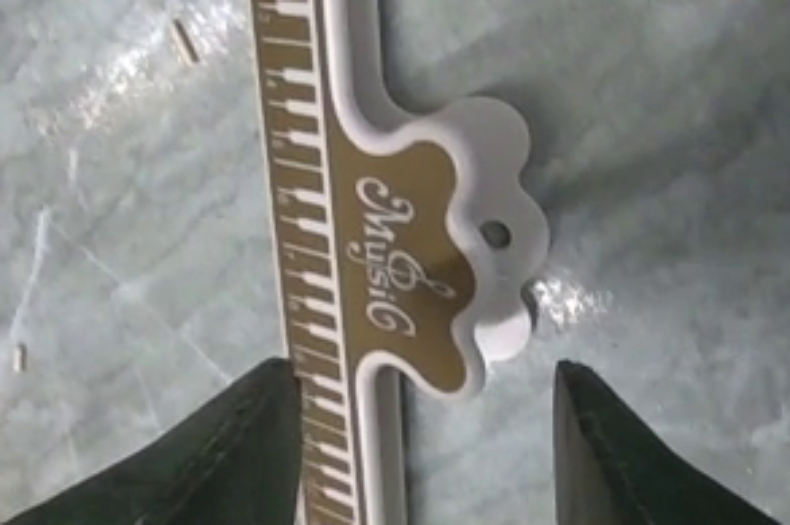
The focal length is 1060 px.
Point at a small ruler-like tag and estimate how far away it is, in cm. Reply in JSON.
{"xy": [408, 232], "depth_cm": 16.0}
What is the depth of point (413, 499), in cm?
20.0
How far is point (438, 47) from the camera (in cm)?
16.7
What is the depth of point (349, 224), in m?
0.17
